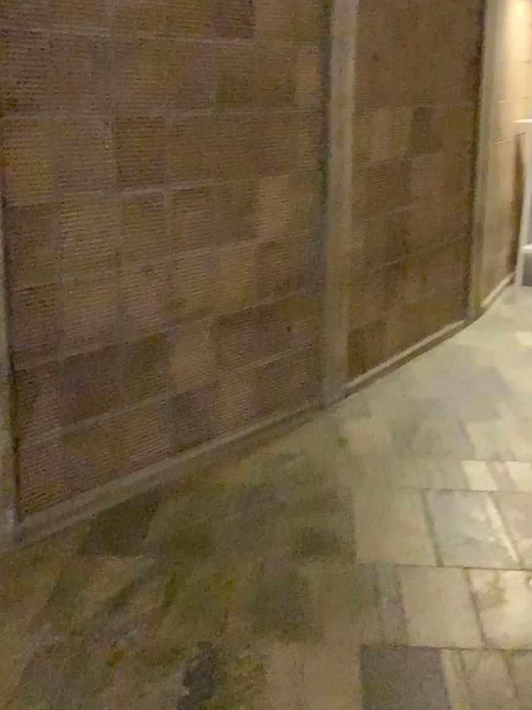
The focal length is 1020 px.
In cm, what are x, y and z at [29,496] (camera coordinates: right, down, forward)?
(-75, 45, 328)

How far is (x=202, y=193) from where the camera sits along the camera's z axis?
3713mm

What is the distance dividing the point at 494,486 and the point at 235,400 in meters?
1.06

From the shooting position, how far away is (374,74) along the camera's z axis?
4593 mm

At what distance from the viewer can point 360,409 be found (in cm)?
451

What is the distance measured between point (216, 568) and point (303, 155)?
185cm

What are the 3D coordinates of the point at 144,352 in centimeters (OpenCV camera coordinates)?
(-43, -1, 360)

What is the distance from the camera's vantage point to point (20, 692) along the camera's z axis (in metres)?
2.48

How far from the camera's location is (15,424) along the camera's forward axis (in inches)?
125

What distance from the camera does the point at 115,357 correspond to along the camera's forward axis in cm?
349

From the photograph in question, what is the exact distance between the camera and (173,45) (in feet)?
11.3

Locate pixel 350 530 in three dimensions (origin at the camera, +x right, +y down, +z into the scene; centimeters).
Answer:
(28, 57, 337)

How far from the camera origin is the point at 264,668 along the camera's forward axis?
8.48 ft

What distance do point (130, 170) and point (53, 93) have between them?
1.35 feet

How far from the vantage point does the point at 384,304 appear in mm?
4976
